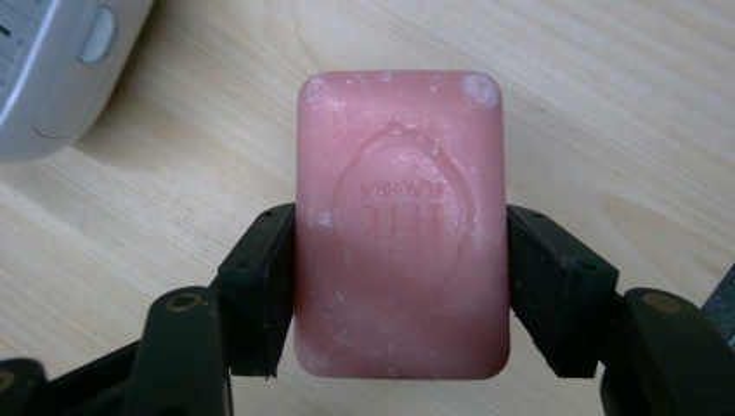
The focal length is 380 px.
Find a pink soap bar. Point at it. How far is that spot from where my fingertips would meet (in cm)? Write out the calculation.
Where the fingertips would meet: at (396, 229), depth ≈ 11.2 cm
Pink soap bar: at (401, 245), depth ≈ 8.6 cm
Ahead = object depth - fingertip depth = 8.6 - 11.2 = -2.6 cm
Right of the fingertips ≈ -0.1 cm
Down from the fingertips ≈ 0.2 cm
Distance = √(ahead² + right² + down²) = √((-2.6)² + (-0.1)² + 0.2²) = 2.6 cm
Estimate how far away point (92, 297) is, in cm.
18.2
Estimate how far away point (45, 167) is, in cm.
18.0
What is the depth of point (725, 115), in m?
0.151
